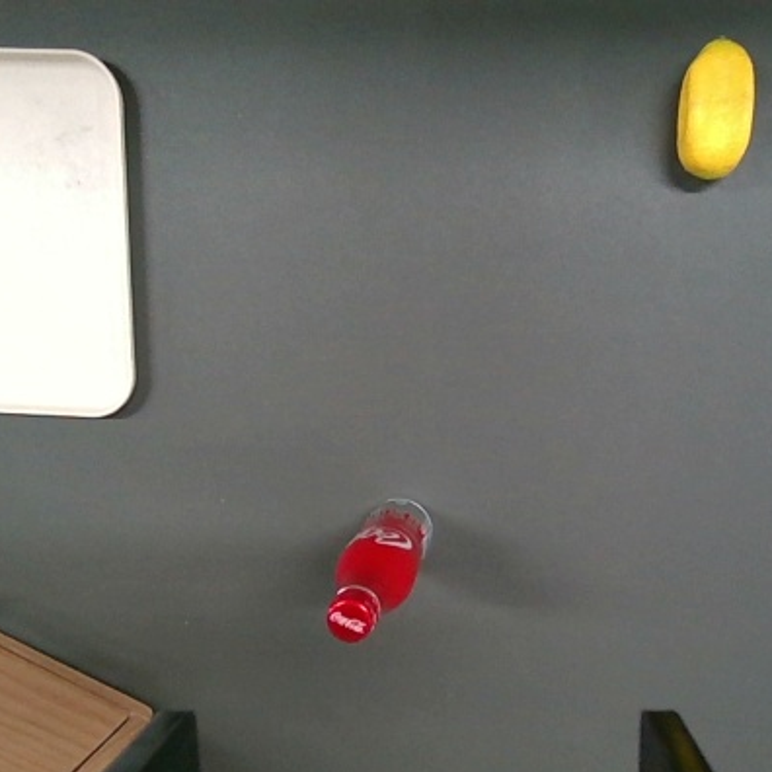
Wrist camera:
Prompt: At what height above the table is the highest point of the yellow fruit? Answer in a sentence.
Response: The top of the yellow fruit is 0.068 m above the table.

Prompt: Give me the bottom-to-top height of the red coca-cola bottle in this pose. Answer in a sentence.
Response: The red coca-cola bottle stands 0.188 m high.

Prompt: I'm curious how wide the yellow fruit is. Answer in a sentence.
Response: For the yellow fruit, the width is 0.045 m.

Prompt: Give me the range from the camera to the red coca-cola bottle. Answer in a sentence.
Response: The range from the camera to the red coca-cola bottle is 0.476 m.

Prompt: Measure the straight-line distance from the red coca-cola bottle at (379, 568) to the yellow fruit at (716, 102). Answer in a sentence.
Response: The Euclidean distance from the red coca-cola bottle at (379, 568) to the yellow fruit at (716, 102) measures 0.359 m.

